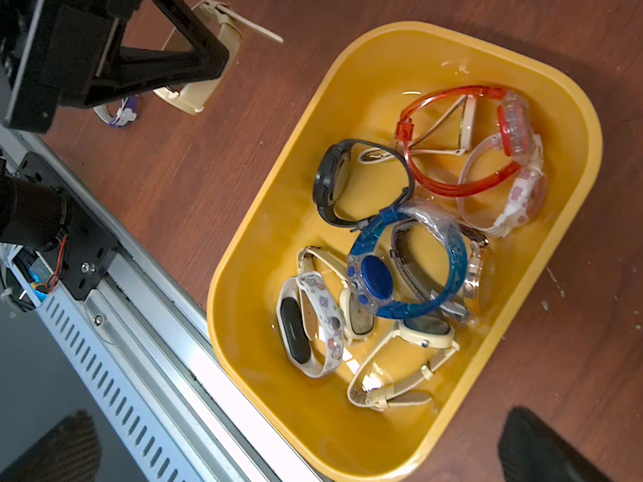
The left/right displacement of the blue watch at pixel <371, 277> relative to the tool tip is 4 cm to the right.
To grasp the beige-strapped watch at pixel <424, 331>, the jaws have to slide right.
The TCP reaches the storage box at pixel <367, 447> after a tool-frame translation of 4 cm to the right, 14 cm down and 10 cm forward.
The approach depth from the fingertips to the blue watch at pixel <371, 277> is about 16 cm.
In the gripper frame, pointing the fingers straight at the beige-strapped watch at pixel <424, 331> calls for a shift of 7 cm to the right and 9 cm down.
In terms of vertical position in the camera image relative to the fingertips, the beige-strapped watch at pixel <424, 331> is further up.
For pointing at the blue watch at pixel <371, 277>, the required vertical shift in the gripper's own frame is down.
